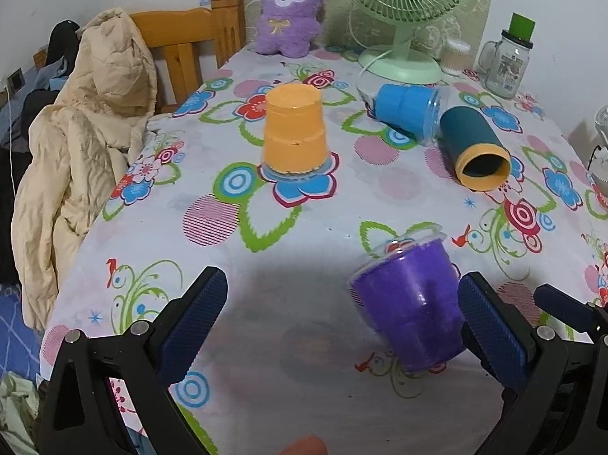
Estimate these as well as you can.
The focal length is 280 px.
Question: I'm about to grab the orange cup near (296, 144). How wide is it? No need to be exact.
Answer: 57 millimetres.

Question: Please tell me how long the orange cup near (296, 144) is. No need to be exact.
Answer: 89 millimetres.

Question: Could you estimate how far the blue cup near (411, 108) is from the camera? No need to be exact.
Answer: 312 millimetres.

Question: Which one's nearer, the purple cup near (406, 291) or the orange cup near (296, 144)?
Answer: The purple cup.

